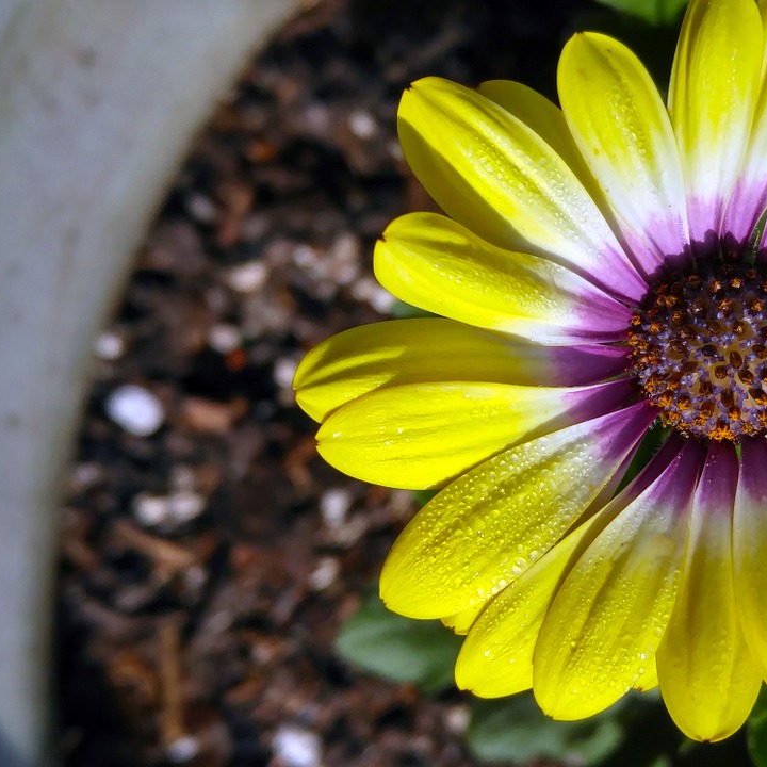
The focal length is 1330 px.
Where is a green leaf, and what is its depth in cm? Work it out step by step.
Location: (539, 733)
Edges: (468, 728), (623, 738)
Apparent size = √((623 − 468)² + (738 − 728)²) = 155 px
Actual size ≈ 1.5 cm
Depth = focal length × actual size / apparent size = 1330 × 1.5 / 155 = 12.9 cm
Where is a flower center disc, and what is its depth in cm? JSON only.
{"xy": [722, 349], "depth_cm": 10.0}
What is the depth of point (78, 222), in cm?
15.2
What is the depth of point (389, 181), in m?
0.155
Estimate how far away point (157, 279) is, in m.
0.155
